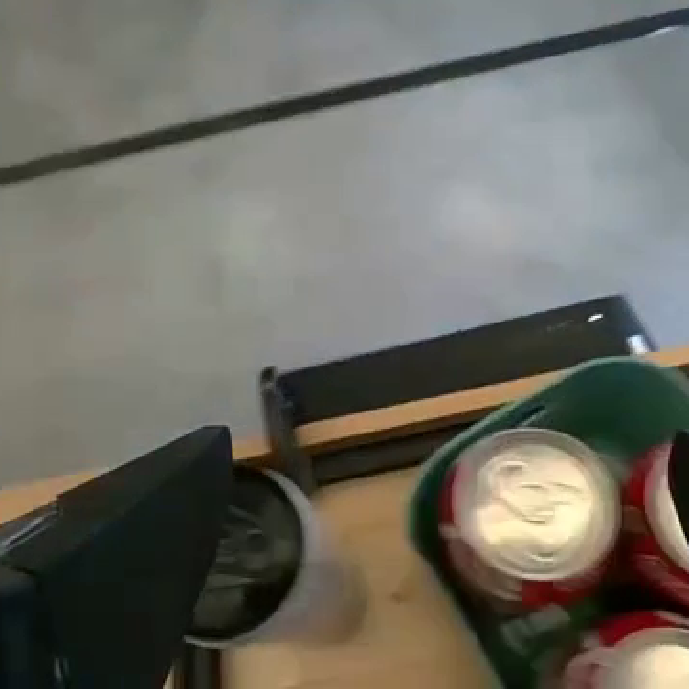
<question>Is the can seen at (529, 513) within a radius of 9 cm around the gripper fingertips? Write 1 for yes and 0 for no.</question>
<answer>0</answer>
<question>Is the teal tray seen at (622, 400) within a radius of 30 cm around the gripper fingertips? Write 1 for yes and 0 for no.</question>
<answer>1</answer>
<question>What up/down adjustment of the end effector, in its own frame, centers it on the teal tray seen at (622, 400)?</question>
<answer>down by 6.8 cm</answer>
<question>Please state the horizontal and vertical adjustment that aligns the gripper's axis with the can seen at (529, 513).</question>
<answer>right by 4.4 cm, then down by 7.2 cm</answer>
